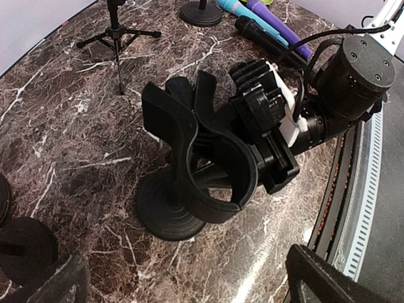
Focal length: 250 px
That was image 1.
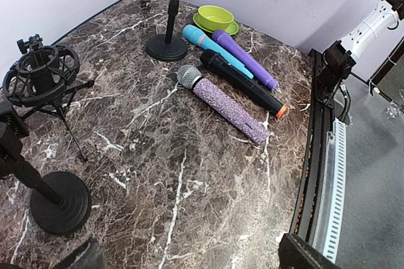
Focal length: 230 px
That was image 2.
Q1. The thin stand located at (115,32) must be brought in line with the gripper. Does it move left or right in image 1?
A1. Right

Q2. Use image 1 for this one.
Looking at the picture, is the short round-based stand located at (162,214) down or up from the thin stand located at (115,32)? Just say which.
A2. Down

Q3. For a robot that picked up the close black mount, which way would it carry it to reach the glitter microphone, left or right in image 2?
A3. Right

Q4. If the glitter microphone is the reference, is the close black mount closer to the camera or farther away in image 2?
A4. Closer

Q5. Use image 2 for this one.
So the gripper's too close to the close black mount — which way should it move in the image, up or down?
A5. Down

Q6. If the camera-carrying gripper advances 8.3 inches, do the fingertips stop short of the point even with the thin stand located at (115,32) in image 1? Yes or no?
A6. Yes

